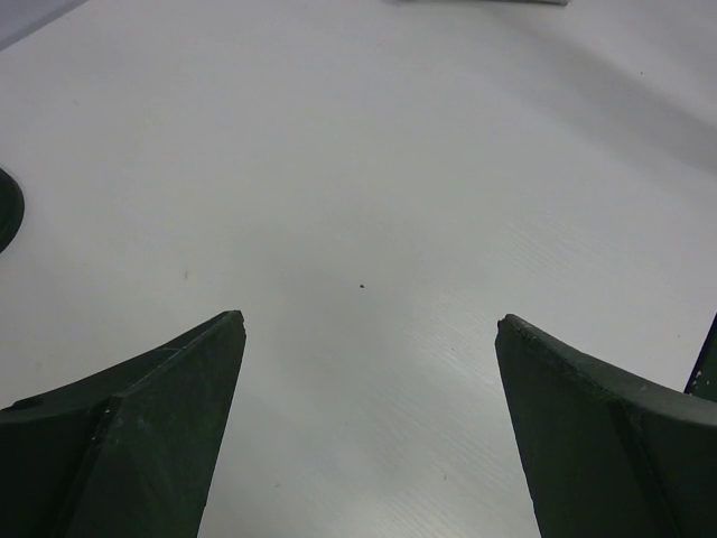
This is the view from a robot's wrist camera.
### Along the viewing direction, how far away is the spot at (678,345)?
Somewhere near 14.6 in.

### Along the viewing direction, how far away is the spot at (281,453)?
Somewhere near 12.2 in.

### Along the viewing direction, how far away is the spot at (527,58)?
Somewhere near 19.5 in.

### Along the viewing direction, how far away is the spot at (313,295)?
Somewhere near 14.2 in.

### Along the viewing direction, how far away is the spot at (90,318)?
Somewhere near 13.3 in.

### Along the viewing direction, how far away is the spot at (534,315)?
Somewhere near 14.6 in.

